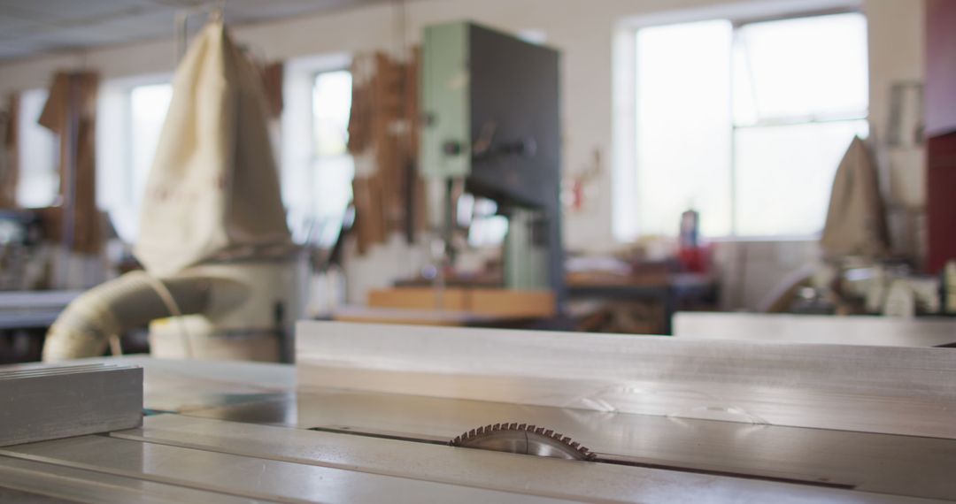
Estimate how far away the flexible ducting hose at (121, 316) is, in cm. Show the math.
Edge pixels: (42, 352), (207, 281)
Physical span ≈ 41.5 cm
Span in the image = √((207 - 42)² + (352 - 281)²) = 180 px
Focal length ≈ 850 px
Depth = focal length × physical span / span in the image = 850 × 41.5 / 180 = 196.0 cm
